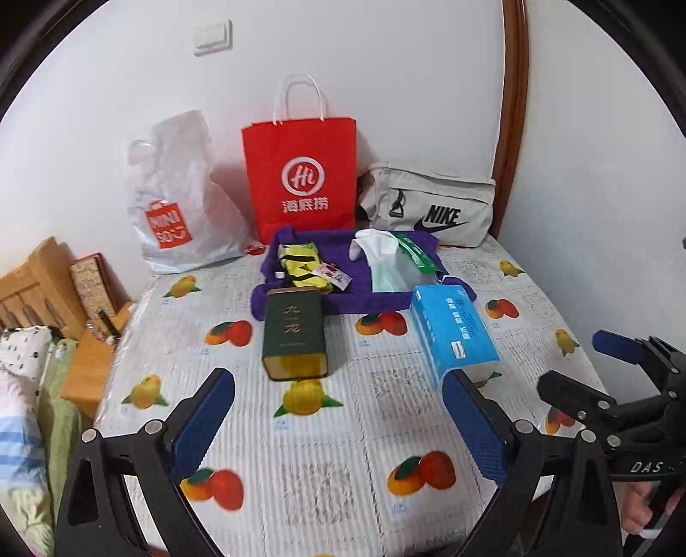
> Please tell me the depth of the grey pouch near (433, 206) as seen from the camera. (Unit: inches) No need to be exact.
21 inches
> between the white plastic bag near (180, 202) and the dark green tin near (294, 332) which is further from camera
The white plastic bag
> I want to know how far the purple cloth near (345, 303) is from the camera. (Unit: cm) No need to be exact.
42 centimeters
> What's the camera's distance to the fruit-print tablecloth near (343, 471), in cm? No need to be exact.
25 centimeters
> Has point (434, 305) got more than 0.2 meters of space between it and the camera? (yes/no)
Yes
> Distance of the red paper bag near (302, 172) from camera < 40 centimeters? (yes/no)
No
